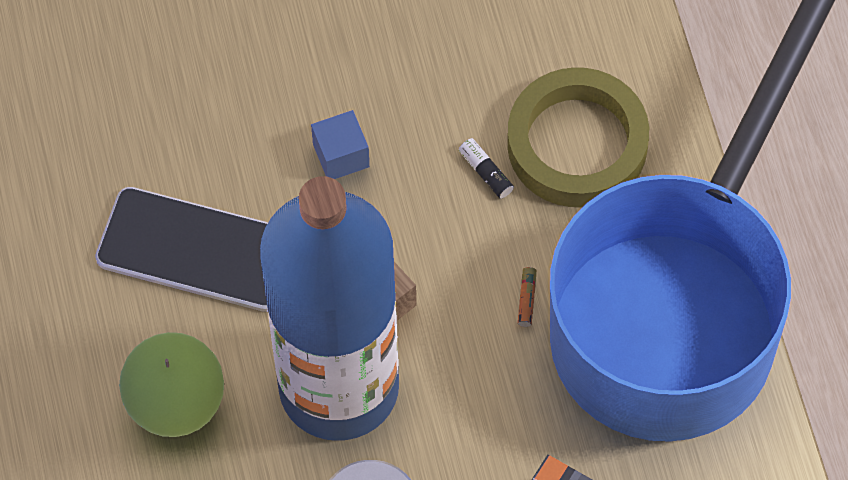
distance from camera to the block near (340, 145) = 7.6 feet
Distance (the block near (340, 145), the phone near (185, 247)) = 0.5 feet
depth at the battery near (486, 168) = 7.6 feet
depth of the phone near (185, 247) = 7.5 feet
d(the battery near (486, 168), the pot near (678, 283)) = 0.5 feet
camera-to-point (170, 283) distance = 7.5 feet
